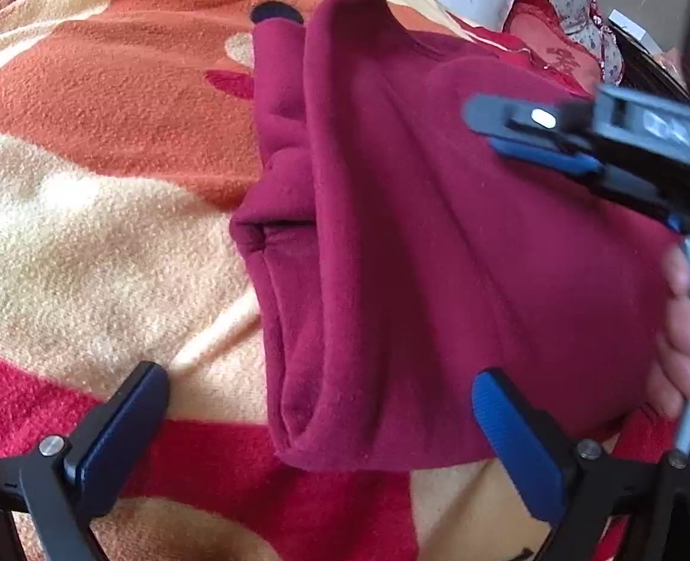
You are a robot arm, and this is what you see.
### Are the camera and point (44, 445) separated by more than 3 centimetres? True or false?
true

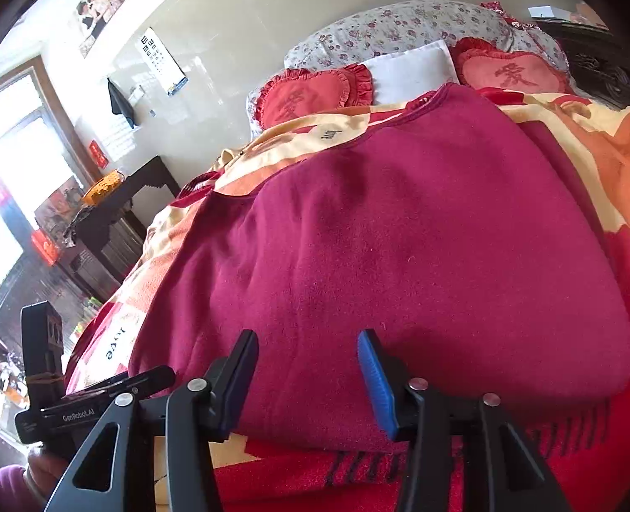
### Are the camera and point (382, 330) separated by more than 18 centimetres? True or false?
false

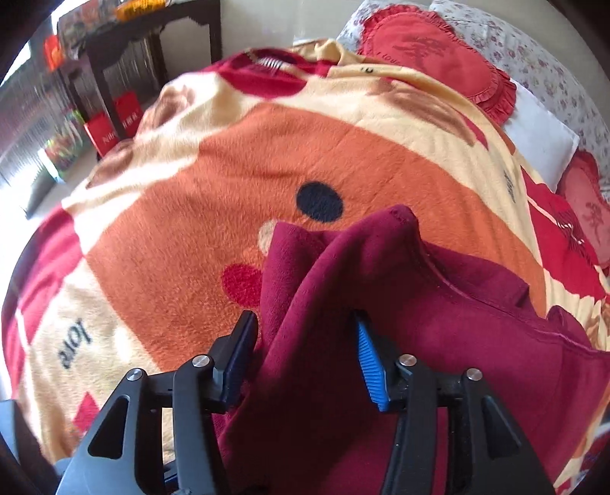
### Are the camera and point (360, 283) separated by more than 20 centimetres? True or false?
false

